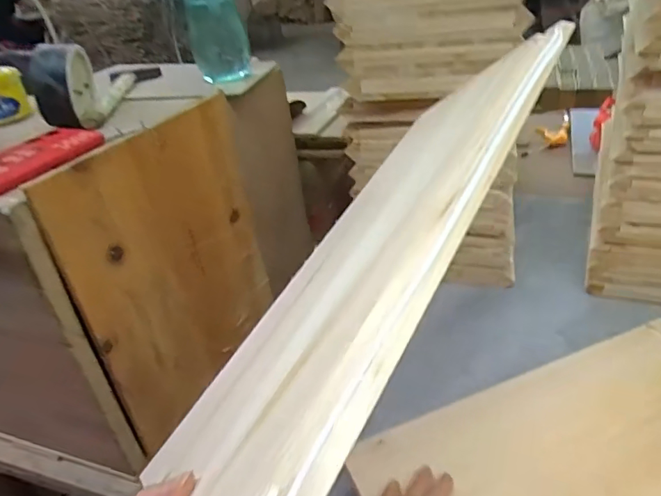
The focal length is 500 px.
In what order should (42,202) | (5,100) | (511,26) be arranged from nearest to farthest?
(42,202)
(511,26)
(5,100)

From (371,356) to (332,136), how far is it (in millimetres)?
655

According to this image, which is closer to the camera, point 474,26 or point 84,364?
point 84,364

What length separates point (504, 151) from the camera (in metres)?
0.32

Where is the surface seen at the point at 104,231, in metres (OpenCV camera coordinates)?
(-0.219, -0.018, 0.508)

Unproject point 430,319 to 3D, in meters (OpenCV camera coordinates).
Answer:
(0.147, 0.103, 0.728)

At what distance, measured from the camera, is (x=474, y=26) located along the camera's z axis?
58.7cm

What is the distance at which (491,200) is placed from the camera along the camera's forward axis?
0.70m

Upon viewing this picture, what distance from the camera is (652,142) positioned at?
1.925ft

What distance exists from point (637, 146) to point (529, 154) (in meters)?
0.60

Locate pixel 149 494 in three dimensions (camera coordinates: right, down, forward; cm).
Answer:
(-9.7, 13.3, 29.1)

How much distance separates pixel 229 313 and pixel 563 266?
1.798 feet

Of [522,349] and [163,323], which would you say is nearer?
[163,323]

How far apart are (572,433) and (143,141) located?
0.55 m

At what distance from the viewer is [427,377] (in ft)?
2.15

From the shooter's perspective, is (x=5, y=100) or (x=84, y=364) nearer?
(x=84, y=364)

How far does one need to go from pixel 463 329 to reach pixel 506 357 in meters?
0.07

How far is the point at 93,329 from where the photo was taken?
20.43 inches

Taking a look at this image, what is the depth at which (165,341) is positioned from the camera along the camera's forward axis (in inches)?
24.11

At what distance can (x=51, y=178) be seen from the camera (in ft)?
1.51

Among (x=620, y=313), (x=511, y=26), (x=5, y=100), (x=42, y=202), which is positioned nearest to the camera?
(x=42, y=202)

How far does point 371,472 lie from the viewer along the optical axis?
51.7cm

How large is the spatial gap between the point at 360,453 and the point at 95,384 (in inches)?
11.18
